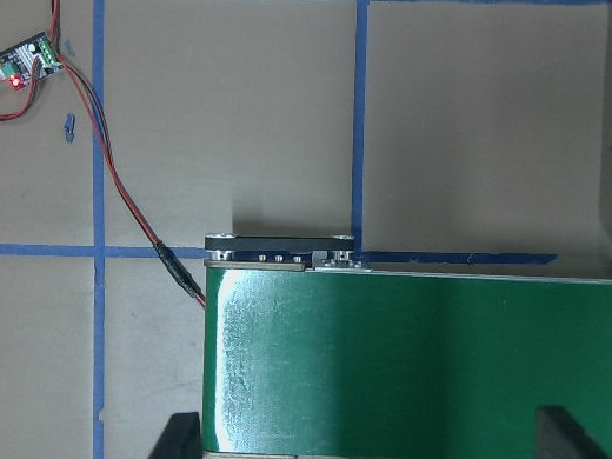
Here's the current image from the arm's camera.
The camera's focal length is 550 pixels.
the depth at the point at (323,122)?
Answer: That's 50.1cm.
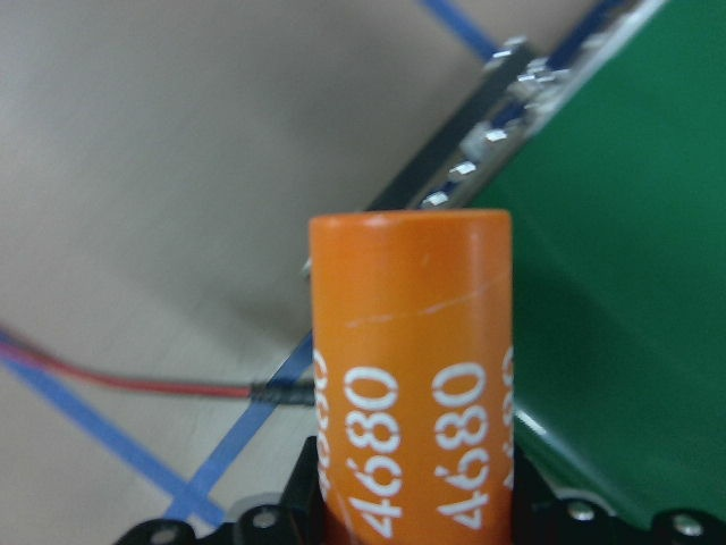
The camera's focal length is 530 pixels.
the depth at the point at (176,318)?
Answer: That's 23.8cm.
